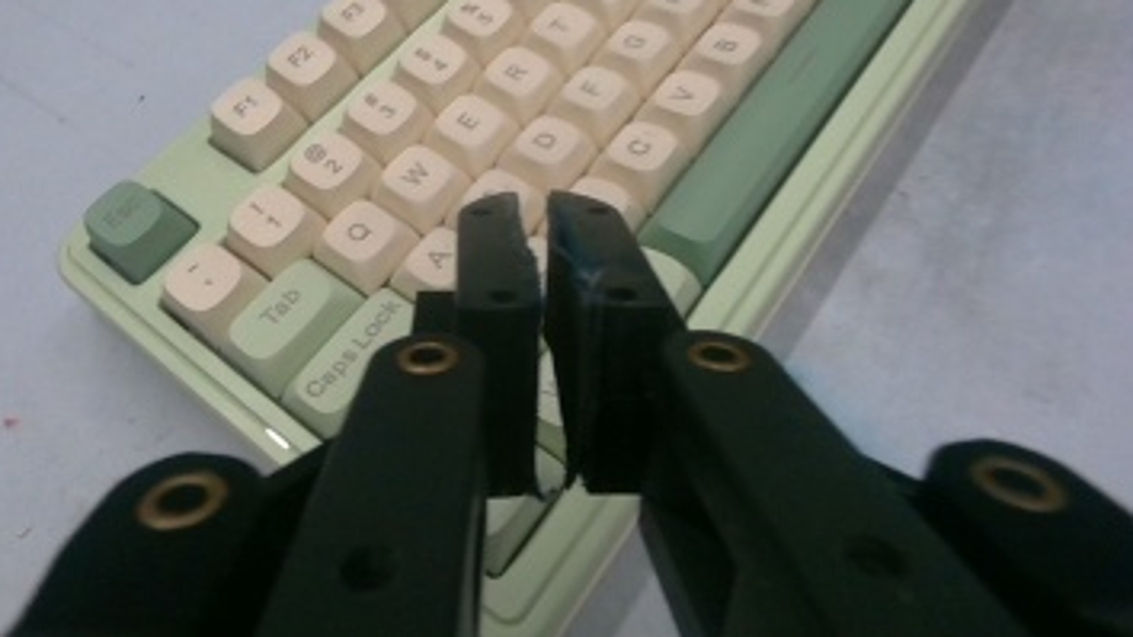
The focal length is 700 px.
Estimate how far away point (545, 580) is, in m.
0.120
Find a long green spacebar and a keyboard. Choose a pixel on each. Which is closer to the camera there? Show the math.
Long green spacebar: at (696, 225), depth ≈ 14.3 cm
Keyboard: at (667, 65), depth ≈ 17.0 cm
Compare the depths: 14.3 < 17.0
Answer: long green spacebar
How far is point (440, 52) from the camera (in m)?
0.171
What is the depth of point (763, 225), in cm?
14.9
